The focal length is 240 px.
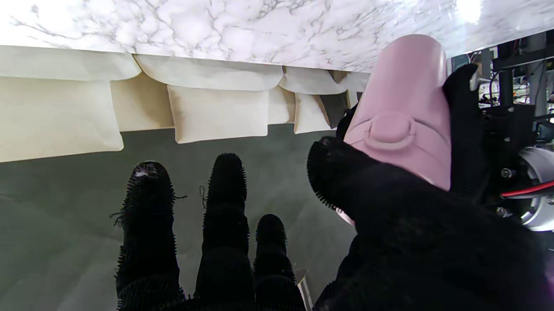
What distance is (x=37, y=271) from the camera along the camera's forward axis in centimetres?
41.0

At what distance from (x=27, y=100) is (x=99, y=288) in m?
0.382

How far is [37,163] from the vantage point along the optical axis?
0.421 metres

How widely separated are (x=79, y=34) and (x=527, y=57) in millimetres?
1159

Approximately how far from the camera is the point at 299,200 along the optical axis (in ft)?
2.944

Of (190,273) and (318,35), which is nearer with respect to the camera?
(318,35)

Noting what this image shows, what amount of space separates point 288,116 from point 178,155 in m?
0.407

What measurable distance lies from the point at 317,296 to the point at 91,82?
0.967m

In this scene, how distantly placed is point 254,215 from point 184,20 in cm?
56.8

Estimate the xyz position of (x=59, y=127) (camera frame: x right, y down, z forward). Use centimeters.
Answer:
(-40.1, -6.0, 44.4)

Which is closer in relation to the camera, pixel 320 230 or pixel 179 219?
pixel 179 219

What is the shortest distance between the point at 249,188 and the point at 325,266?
494mm

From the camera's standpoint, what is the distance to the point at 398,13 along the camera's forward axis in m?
0.402

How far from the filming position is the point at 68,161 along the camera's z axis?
45.1 centimetres

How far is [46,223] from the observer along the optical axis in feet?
1.389

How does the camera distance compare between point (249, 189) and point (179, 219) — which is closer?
point (179, 219)

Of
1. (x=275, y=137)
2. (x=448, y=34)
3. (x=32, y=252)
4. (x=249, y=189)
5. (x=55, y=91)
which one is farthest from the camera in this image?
(x=275, y=137)

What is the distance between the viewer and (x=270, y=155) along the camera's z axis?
0.815 metres

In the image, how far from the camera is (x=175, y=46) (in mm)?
414

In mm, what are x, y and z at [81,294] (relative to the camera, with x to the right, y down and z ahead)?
(-365, 263, 449)

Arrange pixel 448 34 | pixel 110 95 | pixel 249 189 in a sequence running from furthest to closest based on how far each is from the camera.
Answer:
pixel 249 189 > pixel 448 34 > pixel 110 95

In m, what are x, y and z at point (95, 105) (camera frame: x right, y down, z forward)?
(-0.362, -0.110, 0.486)

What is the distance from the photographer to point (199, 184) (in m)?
0.645
